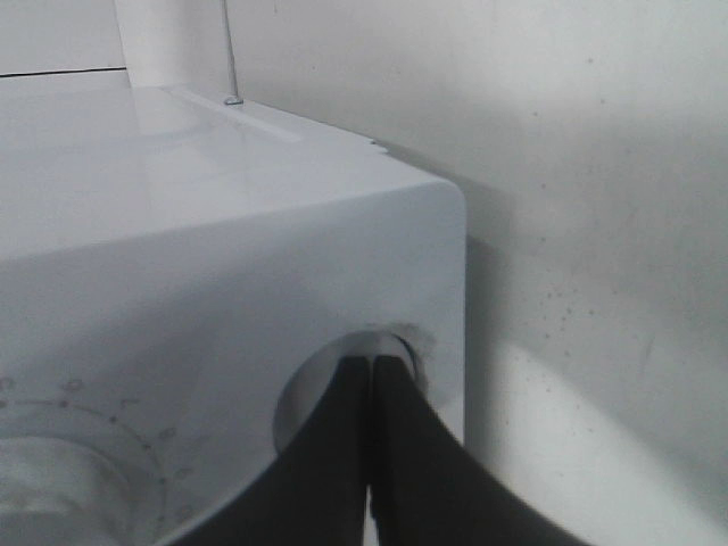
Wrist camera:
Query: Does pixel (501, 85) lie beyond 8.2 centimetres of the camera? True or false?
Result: True.
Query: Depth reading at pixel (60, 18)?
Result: Roughly 78 centimetres.
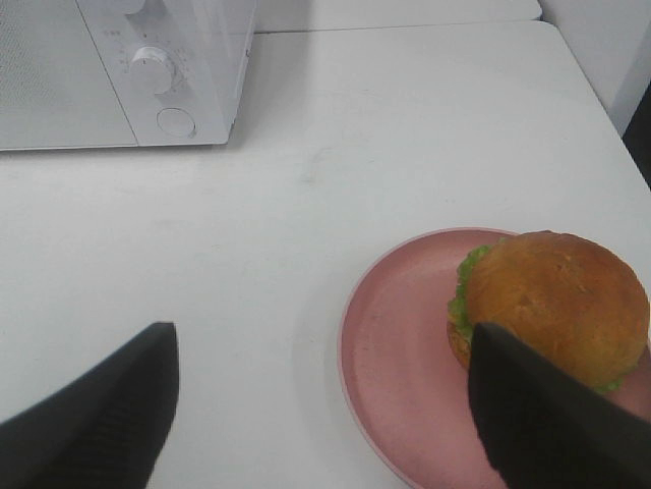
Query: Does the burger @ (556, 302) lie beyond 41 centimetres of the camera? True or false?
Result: False.
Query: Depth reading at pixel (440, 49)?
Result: Roughly 65 centimetres.
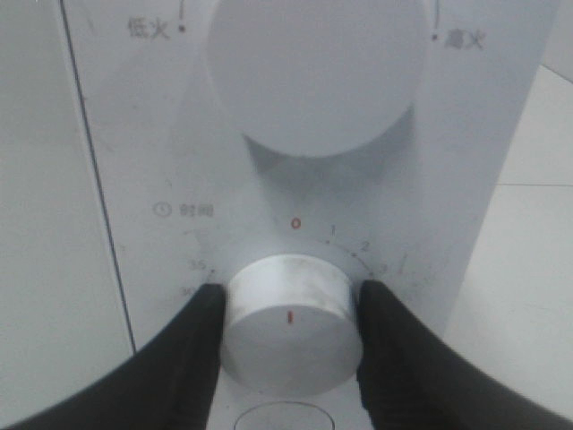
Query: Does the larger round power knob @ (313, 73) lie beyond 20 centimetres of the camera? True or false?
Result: False.
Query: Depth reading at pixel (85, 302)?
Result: Roughly 12 centimetres.
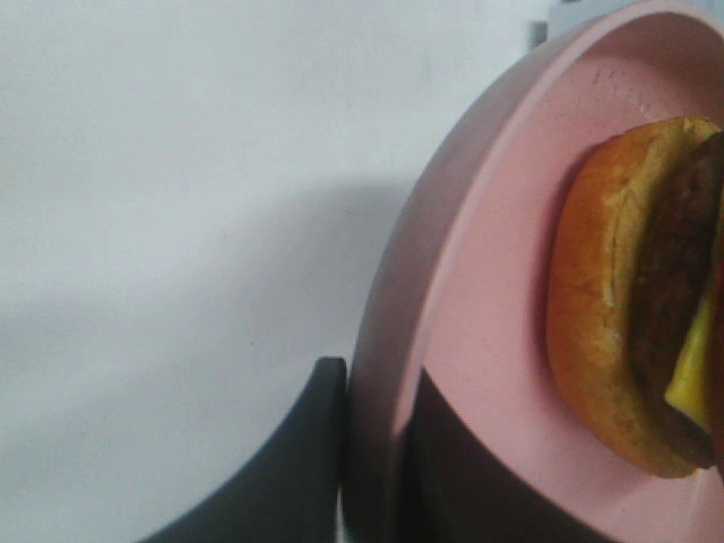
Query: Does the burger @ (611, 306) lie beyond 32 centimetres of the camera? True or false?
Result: False.
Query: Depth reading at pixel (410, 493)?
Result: Roughly 8 centimetres.
